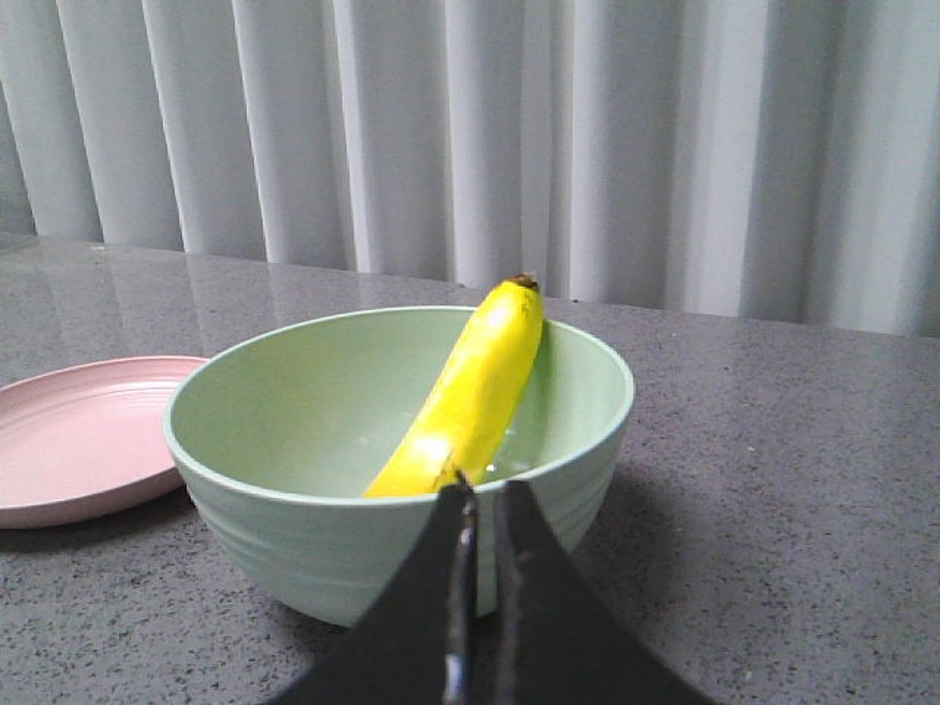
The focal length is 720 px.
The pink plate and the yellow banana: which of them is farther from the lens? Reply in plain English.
The pink plate is further away.
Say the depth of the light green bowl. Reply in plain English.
The light green bowl sits about 36.3 centimetres away.
